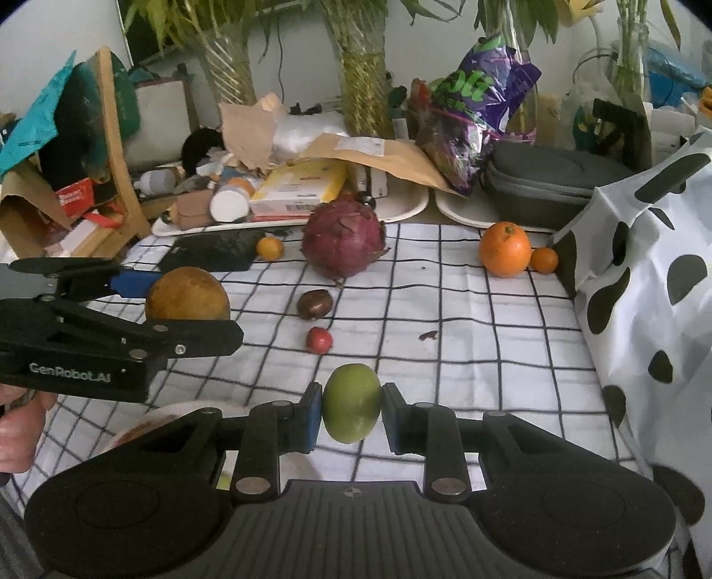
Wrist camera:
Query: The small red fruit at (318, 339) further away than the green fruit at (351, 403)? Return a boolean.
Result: true
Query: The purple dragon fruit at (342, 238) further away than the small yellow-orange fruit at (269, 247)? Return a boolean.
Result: false
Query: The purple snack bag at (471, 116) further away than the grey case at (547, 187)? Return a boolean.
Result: true
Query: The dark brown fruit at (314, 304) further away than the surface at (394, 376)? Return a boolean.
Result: true
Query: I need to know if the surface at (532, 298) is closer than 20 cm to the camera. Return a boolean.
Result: false
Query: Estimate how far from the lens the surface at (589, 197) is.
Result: around 26 cm
